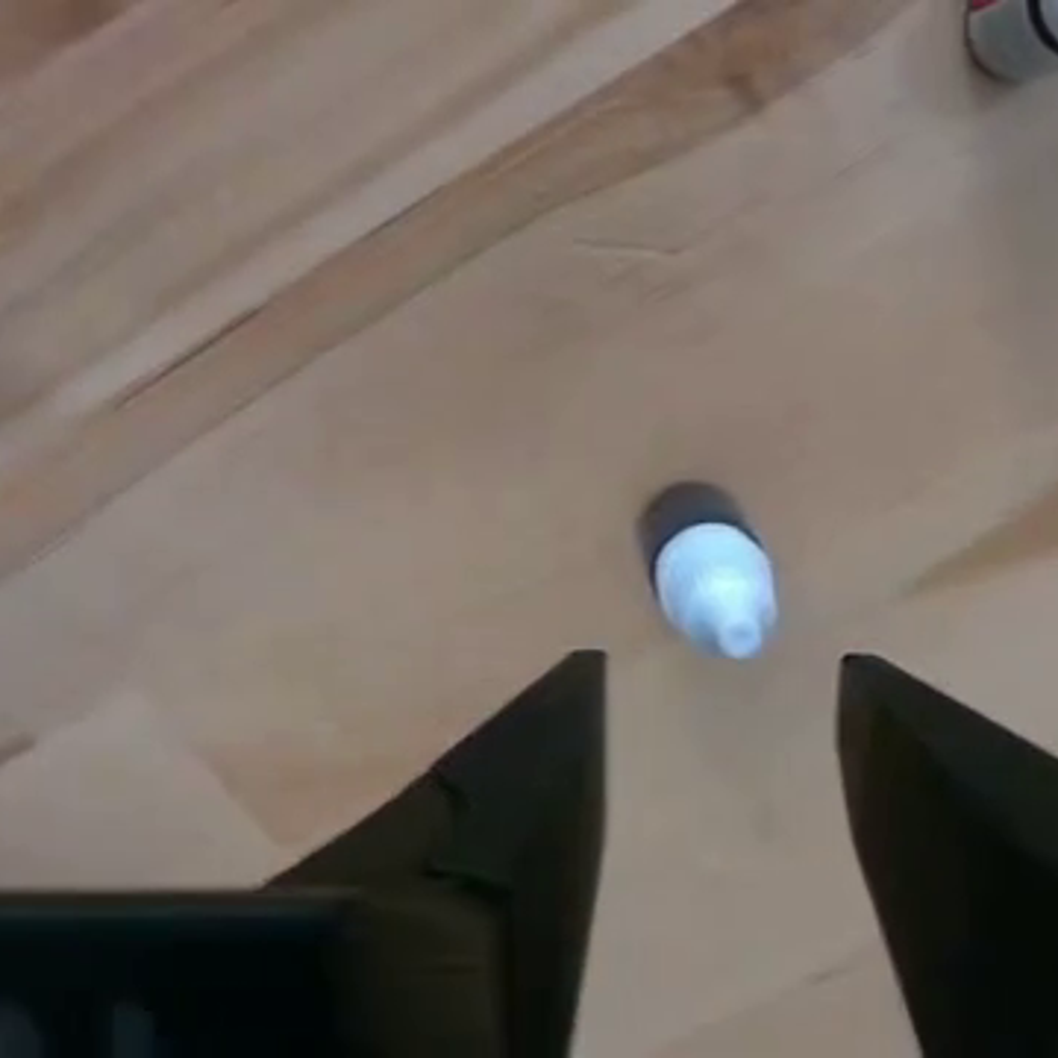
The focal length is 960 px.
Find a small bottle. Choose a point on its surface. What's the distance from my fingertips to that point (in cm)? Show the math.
Where the fingertips would meet: pixel (739, 706), depth ≈ 11.0 cm
Small bottle: pixel (712, 571), depth ≈ 14.2 cm
Forward = object depth - fingertip depth = 14.2 - 11.0 = 3.2 cm
Right of the fingertips ≈ -0.1 cm
Down from the fingertips ≈ -1.4 cm
Straight-line distance = sqrt(forward^2 + right^2 + down^2) = sqrt(3.2^2 + (-0.1)^2 + (-1.4)^2) = 3.5 cm
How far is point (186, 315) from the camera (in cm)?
16.0
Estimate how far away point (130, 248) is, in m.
0.156
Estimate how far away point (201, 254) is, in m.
0.157
